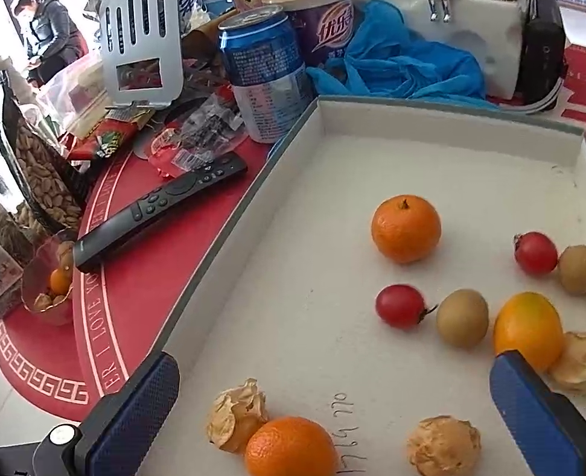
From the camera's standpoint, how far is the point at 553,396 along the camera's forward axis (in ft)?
0.22

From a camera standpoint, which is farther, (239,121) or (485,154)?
(239,121)

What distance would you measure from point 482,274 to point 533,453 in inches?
5.00

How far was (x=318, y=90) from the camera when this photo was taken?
0.28 meters

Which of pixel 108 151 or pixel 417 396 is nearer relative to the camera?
pixel 417 396

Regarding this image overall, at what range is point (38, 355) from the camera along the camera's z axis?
1.097ft

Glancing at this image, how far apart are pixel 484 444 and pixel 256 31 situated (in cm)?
28.6

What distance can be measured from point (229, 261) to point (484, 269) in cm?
14.1

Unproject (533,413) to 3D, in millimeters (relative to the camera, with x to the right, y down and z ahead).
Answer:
(57, 42, 68)

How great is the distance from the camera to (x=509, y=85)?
26.8cm

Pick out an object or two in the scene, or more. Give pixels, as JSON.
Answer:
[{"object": "grey-rimmed tray", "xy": [245, 193]}]

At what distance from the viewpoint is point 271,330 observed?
190 millimetres

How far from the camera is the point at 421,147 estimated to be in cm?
25.7

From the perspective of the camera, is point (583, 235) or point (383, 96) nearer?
point (583, 235)

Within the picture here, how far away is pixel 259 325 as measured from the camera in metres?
0.19

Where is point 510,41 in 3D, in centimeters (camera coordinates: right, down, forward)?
(17.6, -16.7, 23.8)

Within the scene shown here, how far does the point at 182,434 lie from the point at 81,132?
0.38 meters

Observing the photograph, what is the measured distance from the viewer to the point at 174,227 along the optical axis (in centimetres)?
27.5
